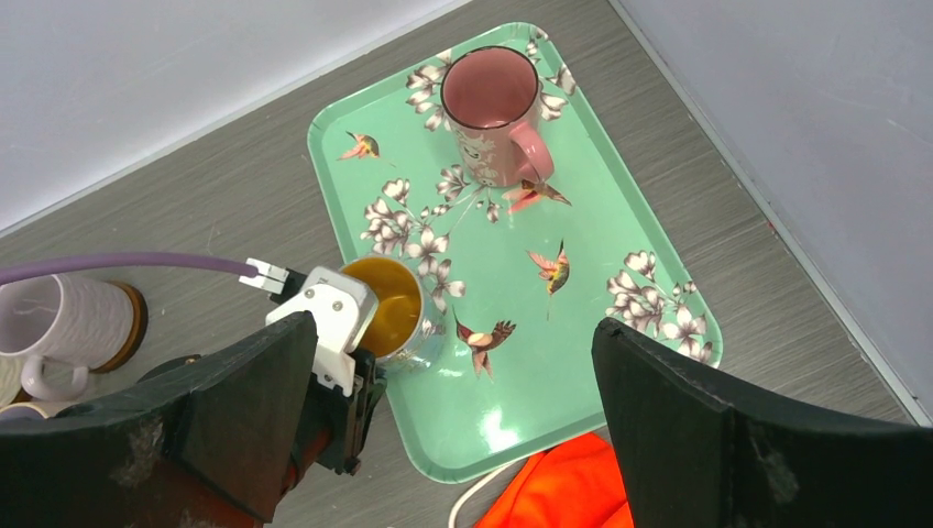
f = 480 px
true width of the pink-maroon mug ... 7.5 centimeters
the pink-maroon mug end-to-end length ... 13.4 centimeters
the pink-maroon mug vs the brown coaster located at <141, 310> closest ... the pink-maroon mug
